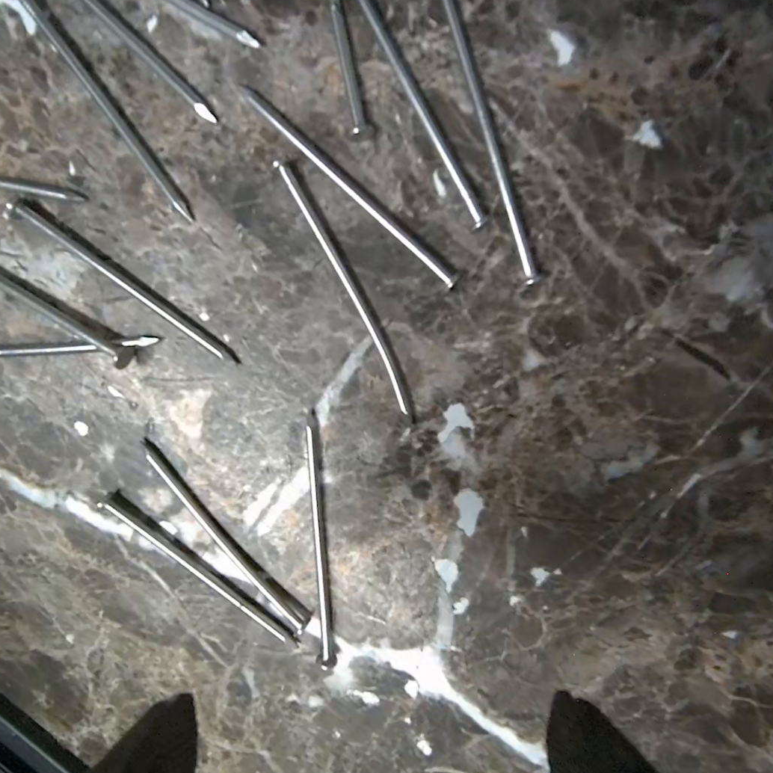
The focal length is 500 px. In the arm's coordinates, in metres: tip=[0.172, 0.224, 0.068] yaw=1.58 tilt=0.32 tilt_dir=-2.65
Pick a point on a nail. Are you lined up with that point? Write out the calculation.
Nail: pixel (265, 109)
Spot straight below the gripper: (398, 572)
Error right in the picture ≈ -0.036 m
Error up in the picture ≈ 0.119 m
Picture right, in the arm's axes = (cos(yaw), sin(yaw)) = (cos(1.58), sin(1.58)) = (-0.009, 1.000)
Picture up, in the arm's axes = (-sin(yaw), cos(yaw)) = (-1.000, -0.009)
Move = error right · picture right + error up · picture up = -0.036 · (-0.009, 1.000) + 0.119 · (-1.000, -0.009) = (-0.119, -0.037) m
New position = tip + move = (0.172, 0.224) + (-0.119, -0.037) = (0.053, 0.187) m
Length of the move = √((-0.119)² + (-0.037)²) = 0.125 m
Lined up (within 0.02 m)? 0.125 ≥ 0.02, so no
